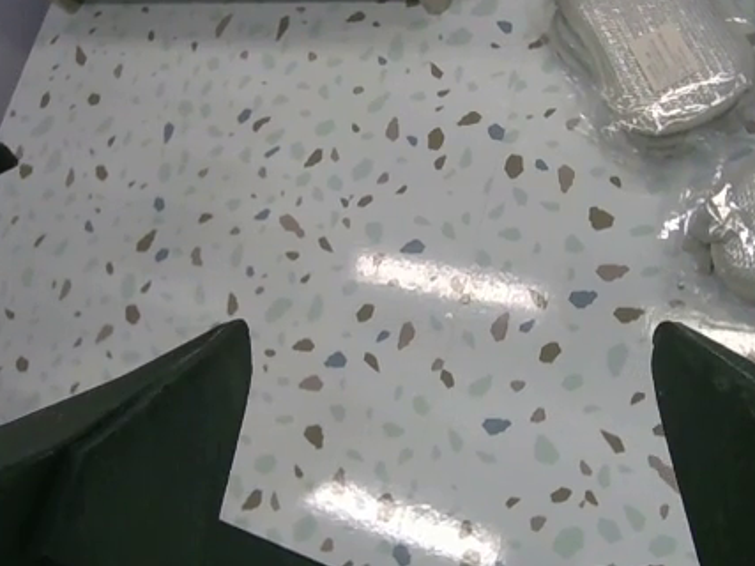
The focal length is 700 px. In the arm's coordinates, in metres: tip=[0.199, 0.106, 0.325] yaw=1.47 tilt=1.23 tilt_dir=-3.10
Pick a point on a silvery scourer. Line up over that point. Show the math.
Silvery scourer: pixel (640, 27)
Where the gripper would land: (648, 439)
Offset right in the picture ≈ 0.025 m
Offset up in the picture ≈ 0.248 m
Picture right, in the arm's axes = (cos(yaw), sin(yaw)) = (cos(1.47), sin(1.47)) = (0.101, 0.995)
Picture up, in the arm's axes = (-sin(yaw), cos(yaw)) = (-0.995, 0.101)
Move = offset right × picture right + offset up × picture up = 0.025 × (0.101, 0.995) + 0.248 × (-0.995, 0.101) = (-0.244, 0.050) m
New position = tip + move = (0.199, 0.106) + (-0.244, 0.050) = (-0.045, 0.156) m
Distance to move = √((-0.244)² + 0.050²) = 0.249 m
Lined up before moving (within 0.02 m)? 0.249 ≥ 0.02, so no
